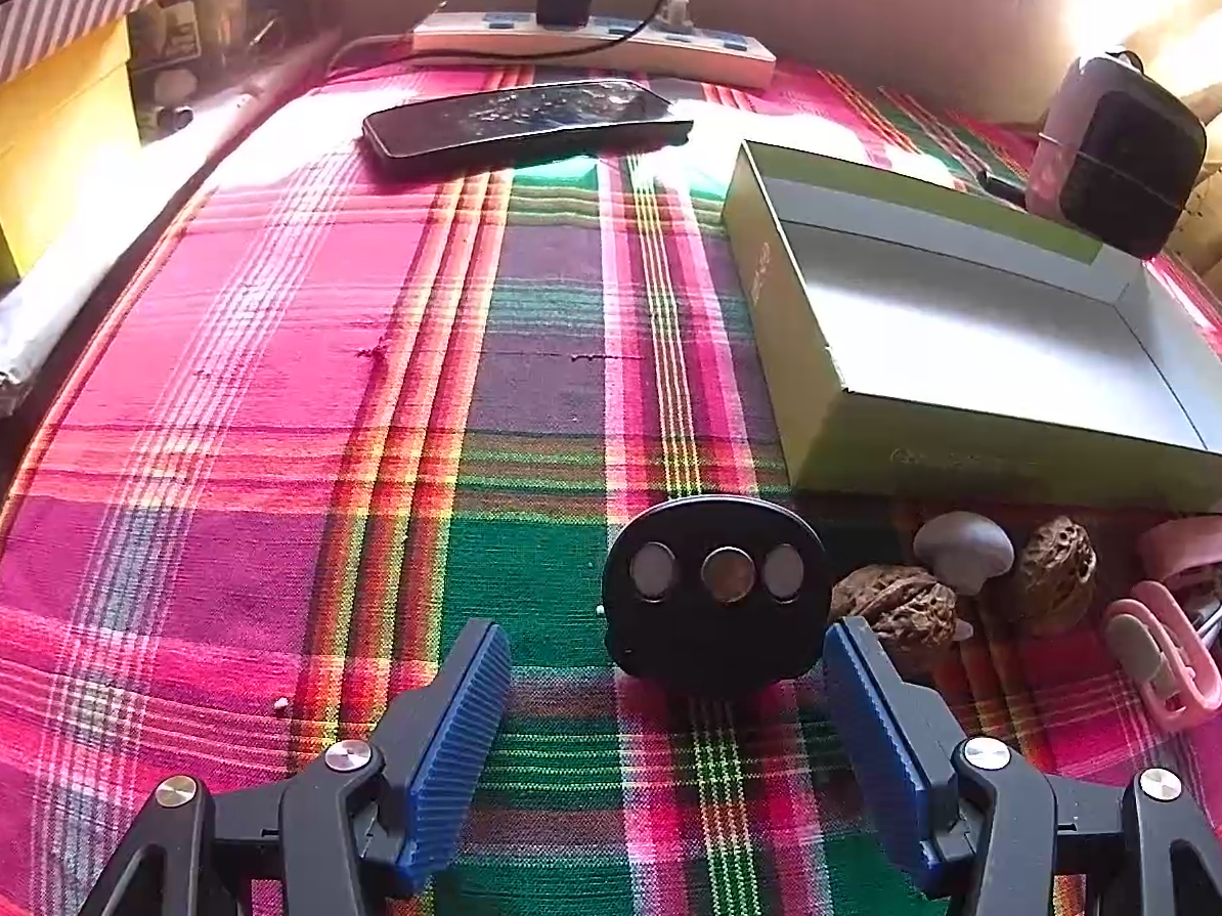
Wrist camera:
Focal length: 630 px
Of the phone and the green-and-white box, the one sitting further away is the phone.
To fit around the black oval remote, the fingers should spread 43 mm.
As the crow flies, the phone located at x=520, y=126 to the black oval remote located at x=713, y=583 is 241 mm.
